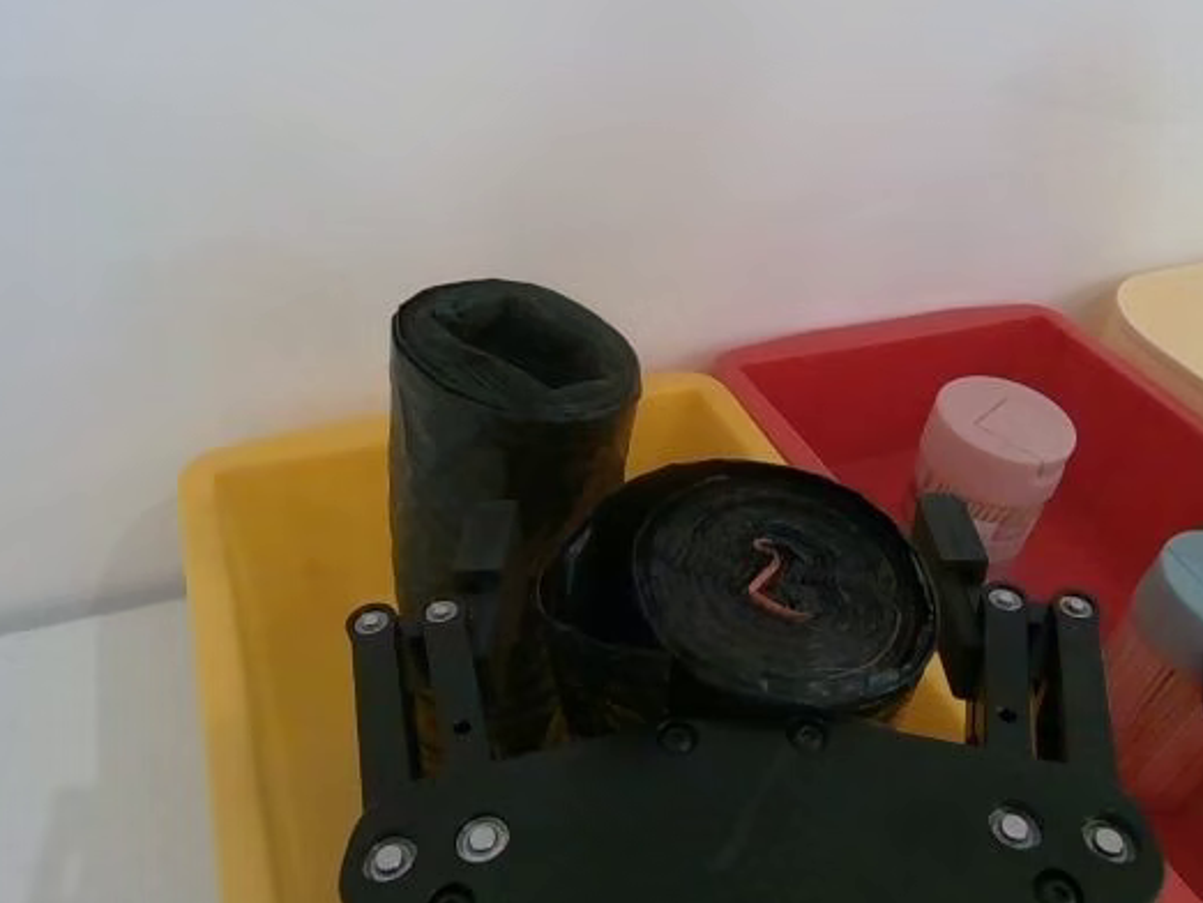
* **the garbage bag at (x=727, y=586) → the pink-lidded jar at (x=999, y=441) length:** 21 centimeters
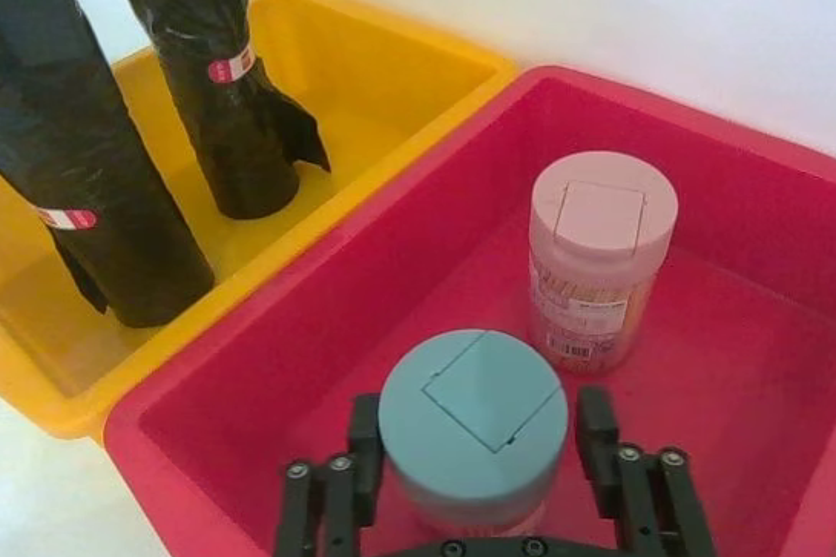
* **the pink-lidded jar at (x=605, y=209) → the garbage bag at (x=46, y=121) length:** 19 centimeters
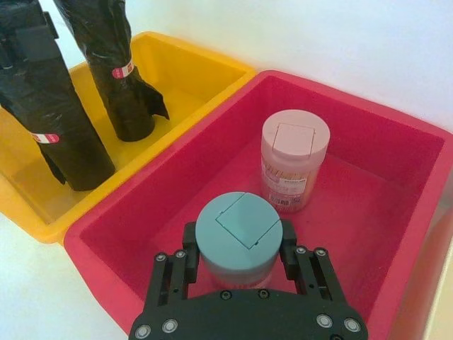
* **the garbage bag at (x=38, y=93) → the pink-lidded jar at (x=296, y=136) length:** 18 centimeters
